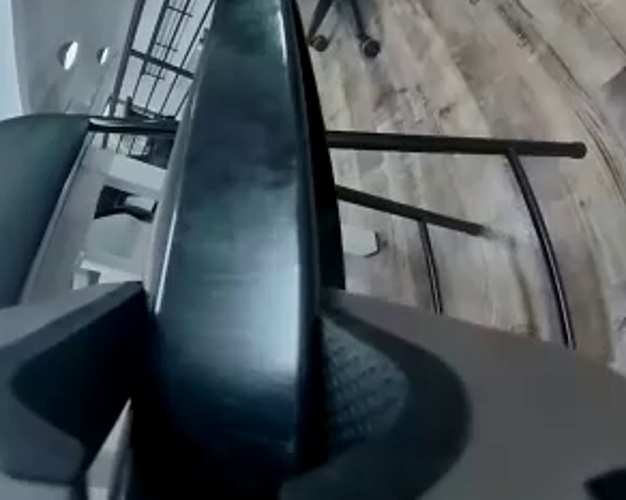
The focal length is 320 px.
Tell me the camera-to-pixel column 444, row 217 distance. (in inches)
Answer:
28.8 inches
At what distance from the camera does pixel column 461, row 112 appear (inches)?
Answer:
29.5 inches
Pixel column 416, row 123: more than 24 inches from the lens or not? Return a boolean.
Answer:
true
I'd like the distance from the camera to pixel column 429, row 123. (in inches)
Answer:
32.4 inches
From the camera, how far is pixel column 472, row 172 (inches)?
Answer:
28.6 inches
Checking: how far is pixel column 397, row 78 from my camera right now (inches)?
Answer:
36.3 inches
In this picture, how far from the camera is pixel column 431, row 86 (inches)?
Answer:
32.3 inches
